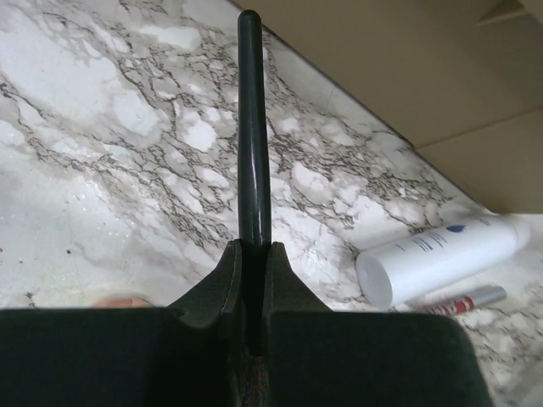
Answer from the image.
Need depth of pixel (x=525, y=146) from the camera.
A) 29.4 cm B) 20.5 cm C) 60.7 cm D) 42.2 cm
B) 20.5 cm
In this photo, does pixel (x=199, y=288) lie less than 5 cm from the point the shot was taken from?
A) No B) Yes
A) No
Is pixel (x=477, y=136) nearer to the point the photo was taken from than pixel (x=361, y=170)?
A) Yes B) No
A) Yes
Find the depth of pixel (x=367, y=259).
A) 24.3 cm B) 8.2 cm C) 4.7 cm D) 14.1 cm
A) 24.3 cm
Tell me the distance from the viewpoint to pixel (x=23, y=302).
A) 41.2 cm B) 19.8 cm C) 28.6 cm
B) 19.8 cm
